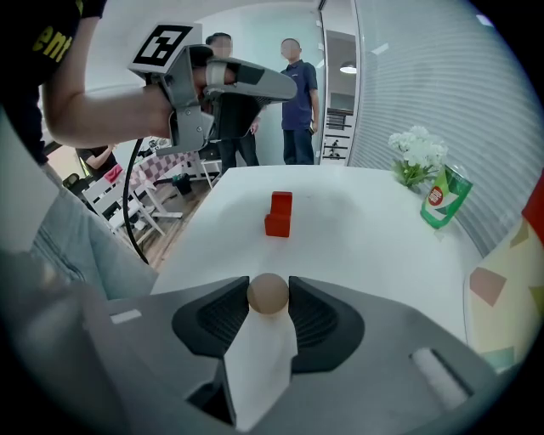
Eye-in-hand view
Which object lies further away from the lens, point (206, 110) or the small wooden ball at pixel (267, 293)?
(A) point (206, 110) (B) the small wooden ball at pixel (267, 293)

A

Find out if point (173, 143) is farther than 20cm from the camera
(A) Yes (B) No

B

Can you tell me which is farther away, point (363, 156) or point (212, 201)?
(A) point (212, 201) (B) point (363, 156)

B

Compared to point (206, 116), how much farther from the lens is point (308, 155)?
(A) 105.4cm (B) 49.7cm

A

